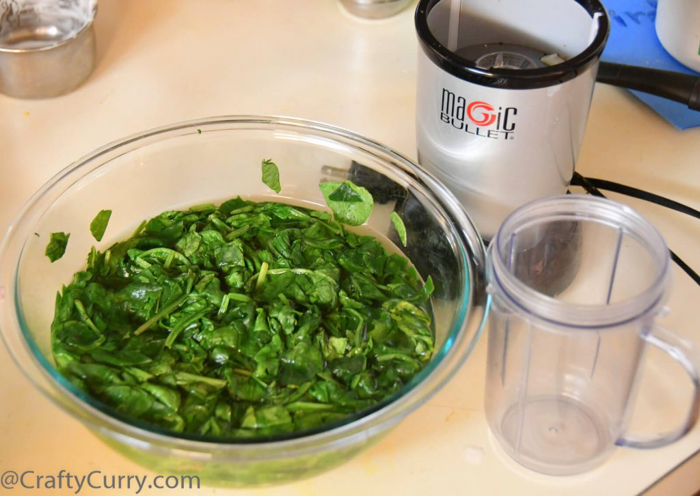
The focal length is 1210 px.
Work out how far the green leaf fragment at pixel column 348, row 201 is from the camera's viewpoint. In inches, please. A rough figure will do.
Maybe 26 inches.
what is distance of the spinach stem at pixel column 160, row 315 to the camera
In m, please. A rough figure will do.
The camera is 0.61 meters from the spinach stem at pixel column 160, row 315.
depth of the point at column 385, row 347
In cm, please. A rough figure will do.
Maybe 59 centimeters.
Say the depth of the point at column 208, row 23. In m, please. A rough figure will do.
That's 0.84 meters.
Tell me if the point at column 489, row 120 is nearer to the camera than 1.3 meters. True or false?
True
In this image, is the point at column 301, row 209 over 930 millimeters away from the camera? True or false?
False
